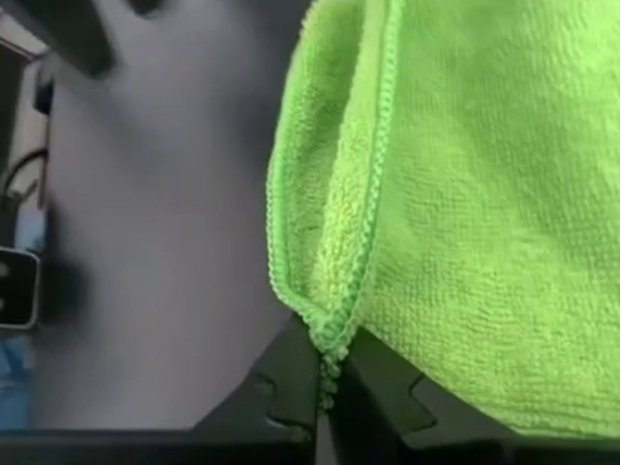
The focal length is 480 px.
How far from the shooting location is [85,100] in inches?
11.10

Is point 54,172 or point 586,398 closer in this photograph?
point 586,398

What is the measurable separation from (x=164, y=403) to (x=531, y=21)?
18.2 centimetres

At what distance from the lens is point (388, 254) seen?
0.416 feet

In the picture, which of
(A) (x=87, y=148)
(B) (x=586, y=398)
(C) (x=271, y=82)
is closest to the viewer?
(B) (x=586, y=398)

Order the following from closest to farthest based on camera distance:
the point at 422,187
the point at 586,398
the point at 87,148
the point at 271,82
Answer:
the point at 586,398 → the point at 422,187 → the point at 271,82 → the point at 87,148

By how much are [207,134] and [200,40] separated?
52mm

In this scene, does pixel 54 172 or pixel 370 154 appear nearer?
pixel 370 154

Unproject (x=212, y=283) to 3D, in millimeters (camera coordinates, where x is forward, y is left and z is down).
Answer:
(191, 39, 20)

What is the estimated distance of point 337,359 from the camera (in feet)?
0.284

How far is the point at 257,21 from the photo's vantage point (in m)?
0.211

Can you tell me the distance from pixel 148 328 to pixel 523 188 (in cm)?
15.7

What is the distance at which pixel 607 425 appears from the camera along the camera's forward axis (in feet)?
0.347

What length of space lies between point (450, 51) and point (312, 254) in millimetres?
77

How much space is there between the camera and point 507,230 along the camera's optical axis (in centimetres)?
12.8

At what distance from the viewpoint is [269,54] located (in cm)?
20.2

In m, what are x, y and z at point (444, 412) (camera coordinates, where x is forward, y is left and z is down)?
(0.063, -0.017, 0.023)

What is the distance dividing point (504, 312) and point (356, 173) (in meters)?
0.049

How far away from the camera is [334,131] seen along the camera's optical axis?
14.0 cm

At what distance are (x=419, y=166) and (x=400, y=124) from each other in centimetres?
1.4

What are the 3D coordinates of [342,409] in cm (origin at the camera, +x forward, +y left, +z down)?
(8.6, -0.6, 3.2)

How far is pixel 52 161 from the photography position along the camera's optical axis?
0.289 meters

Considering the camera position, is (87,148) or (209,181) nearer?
(209,181)
